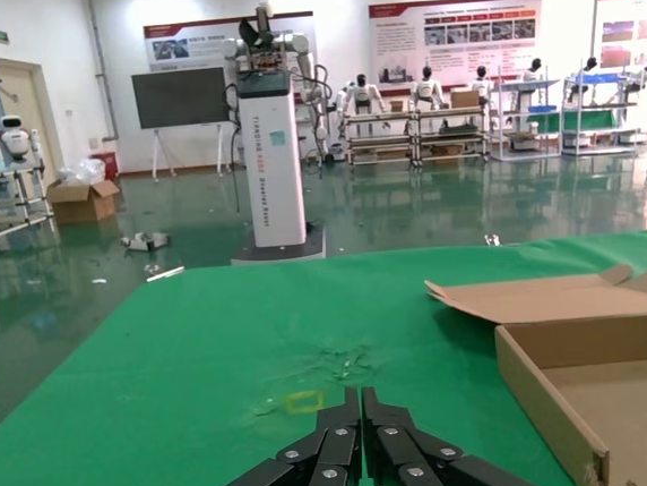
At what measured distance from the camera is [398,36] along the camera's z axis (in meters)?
6.26

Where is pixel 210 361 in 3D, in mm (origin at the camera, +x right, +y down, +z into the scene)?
(-142, 150, 565)

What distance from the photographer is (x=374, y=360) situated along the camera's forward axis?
1.755 feet

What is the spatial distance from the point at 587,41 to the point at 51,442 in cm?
755.1

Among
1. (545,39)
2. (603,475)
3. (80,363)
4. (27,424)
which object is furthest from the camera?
(545,39)

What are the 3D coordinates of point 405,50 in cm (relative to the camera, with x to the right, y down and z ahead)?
(117.9, -276.5, 630.0)

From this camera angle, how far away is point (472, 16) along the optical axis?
6.13 meters

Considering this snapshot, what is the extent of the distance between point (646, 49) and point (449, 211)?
453.2 cm

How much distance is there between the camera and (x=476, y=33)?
20.270 feet

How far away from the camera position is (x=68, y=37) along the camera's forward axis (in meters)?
6.11

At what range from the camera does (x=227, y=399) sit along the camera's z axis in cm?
49.0

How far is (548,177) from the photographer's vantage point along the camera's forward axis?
472.8cm

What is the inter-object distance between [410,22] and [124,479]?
6.83 metres

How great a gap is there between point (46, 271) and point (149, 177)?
3.49 metres

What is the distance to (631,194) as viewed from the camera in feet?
13.06

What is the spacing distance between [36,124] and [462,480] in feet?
23.01

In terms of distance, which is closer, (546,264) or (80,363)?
(80,363)

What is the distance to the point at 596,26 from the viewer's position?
234.13 inches

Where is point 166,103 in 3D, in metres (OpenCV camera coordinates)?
(-2.288, -2.033, 6.451)

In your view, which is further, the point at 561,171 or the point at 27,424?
the point at 561,171

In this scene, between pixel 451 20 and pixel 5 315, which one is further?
pixel 451 20

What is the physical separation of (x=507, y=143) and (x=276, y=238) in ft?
14.30

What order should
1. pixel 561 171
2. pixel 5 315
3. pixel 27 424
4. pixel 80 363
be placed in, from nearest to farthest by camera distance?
pixel 27 424 → pixel 80 363 → pixel 5 315 → pixel 561 171
